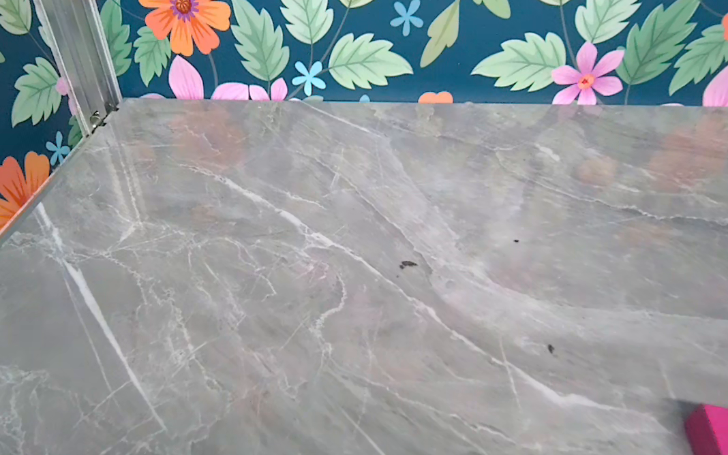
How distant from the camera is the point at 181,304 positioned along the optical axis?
242 mm

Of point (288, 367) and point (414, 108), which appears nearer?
point (288, 367)

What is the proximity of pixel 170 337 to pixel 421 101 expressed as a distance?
0.309 metres

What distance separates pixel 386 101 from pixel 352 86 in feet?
0.112

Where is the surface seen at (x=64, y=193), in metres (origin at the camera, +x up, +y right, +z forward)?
(0.023, -0.221, 0.312)

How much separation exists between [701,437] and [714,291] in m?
0.103

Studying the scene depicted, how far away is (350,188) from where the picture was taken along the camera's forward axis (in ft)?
1.085

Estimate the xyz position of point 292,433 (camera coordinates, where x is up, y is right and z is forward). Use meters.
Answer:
(-0.083, -0.032, 0.193)

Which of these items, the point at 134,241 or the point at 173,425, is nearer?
the point at 173,425

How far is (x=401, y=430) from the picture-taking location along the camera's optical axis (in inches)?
7.83

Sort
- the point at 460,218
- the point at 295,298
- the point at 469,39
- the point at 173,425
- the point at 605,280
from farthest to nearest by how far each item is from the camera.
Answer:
the point at 469,39 > the point at 460,218 > the point at 605,280 > the point at 295,298 > the point at 173,425

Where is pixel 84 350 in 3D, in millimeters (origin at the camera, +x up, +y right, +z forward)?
(-59, -143, 216)

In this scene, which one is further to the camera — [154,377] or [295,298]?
[295,298]

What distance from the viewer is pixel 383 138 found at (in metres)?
0.387

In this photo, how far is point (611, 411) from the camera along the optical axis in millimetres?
213

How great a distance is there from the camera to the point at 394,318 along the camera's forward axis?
24.3 cm

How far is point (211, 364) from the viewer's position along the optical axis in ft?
0.708

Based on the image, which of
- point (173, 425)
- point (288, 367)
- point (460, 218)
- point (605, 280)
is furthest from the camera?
point (460, 218)

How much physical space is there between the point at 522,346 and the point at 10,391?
24.7cm

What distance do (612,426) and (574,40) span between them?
308 mm

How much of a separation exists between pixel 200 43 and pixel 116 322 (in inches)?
11.38

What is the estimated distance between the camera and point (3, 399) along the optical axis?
0.194 metres

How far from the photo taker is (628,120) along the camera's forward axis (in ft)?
1.363
